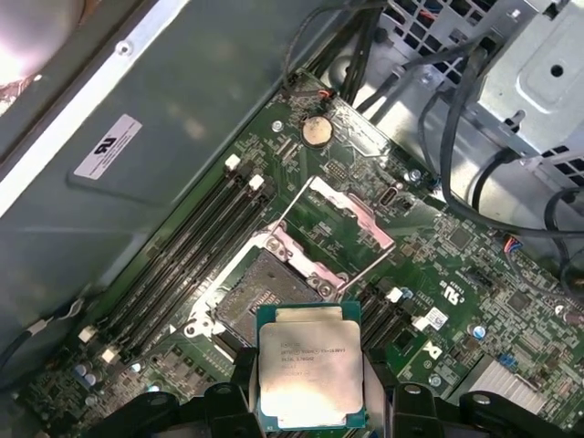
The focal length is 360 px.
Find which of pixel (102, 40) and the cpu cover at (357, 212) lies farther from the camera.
the cpu cover at (357, 212)
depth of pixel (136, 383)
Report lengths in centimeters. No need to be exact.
25 centimeters
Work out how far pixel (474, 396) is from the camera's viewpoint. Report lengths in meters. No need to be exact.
0.11 meters
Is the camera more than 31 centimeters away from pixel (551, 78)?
nope
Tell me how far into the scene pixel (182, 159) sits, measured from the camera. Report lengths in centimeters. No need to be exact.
21 centimeters
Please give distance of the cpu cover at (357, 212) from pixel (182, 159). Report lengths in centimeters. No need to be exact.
12 centimeters
